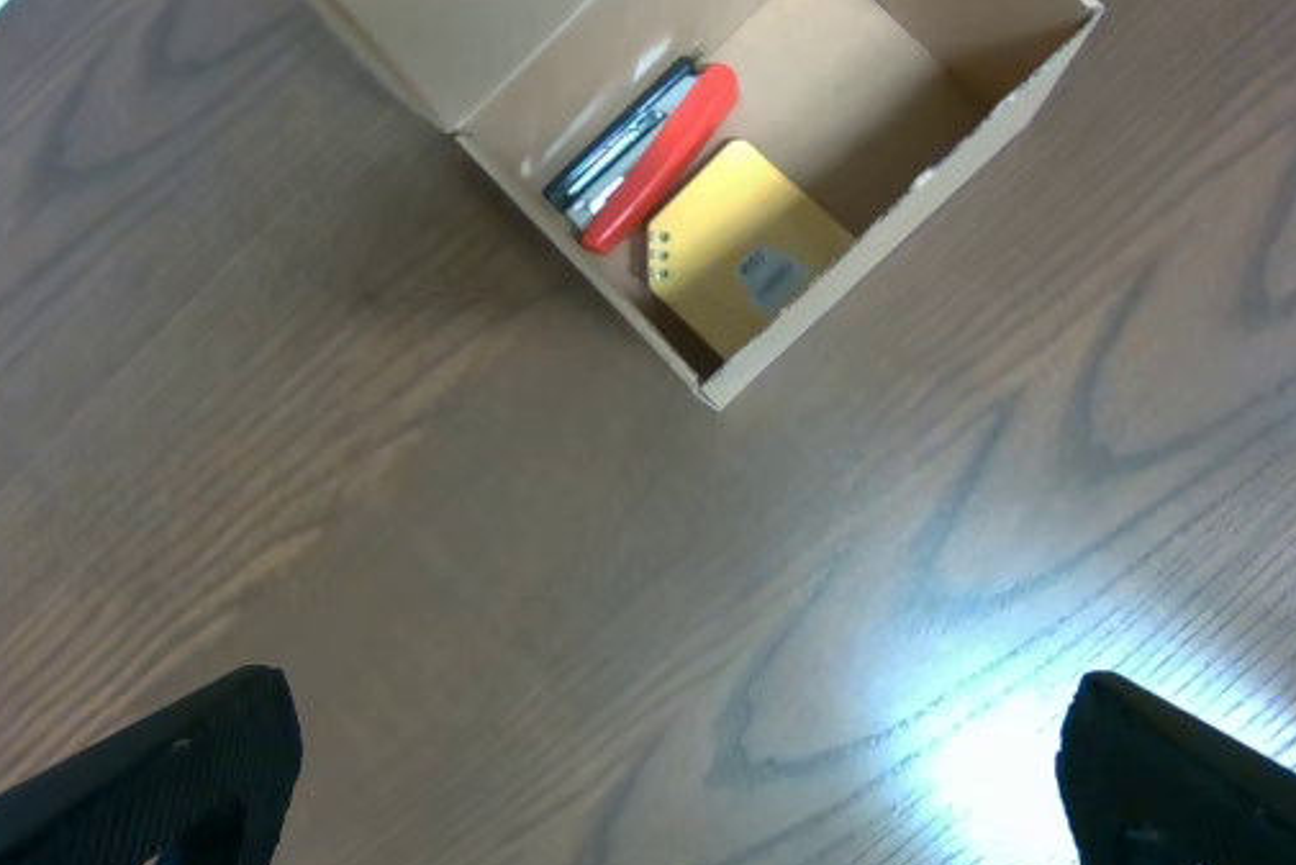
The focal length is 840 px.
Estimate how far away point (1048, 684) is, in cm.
36.1
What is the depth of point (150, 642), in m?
0.425
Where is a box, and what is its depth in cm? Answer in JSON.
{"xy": [902, 55], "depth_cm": 38.9}
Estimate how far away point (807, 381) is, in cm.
38.5
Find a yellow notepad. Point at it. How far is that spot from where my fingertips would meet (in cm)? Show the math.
Where the fingertips would meet: at (661, 714), depth ≈ 9.5 cm
Yellow notepad: at (748, 239), depth ≈ 37.8 cm
Forward = object depth − fingertip depth = 37.8 − 9.5 = 28.3 cm
Right of the fingertips ≈ 3.6 cm
Down from the fingertips ≈ -11.5 cm
Distance = √(forward² + right² + down²) = √(28.3² + 3.6² + (-11.5)²) = 30.8 cm
